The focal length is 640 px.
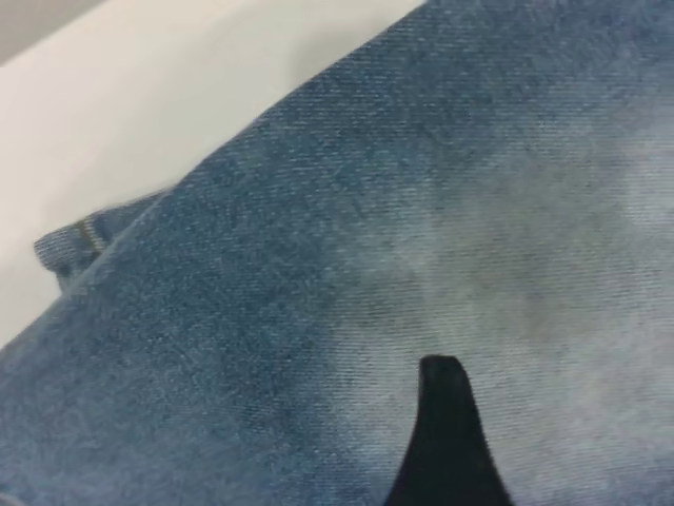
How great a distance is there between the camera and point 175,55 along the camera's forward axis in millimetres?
204

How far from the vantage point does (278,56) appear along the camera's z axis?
0.20 m

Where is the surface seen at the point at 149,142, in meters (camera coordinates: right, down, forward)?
(-0.061, -0.038, 0.205)

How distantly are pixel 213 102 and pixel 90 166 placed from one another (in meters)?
0.04

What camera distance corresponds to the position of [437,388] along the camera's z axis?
0.362 feet

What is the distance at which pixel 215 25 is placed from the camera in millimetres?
203

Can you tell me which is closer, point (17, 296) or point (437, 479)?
point (437, 479)

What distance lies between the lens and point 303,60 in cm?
20.2

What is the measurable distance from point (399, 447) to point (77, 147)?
5.38 inches

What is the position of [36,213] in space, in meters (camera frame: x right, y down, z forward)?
(-0.098, -0.015, 0.209)

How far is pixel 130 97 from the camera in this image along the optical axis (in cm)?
20.6

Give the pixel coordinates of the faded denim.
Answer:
[317,265]

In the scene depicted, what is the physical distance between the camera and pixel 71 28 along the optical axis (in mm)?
204

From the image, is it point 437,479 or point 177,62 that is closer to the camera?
point 437,479

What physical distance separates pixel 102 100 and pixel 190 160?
3.5cm

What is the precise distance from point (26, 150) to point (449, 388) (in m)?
0.17

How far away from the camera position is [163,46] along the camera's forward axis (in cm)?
20.4
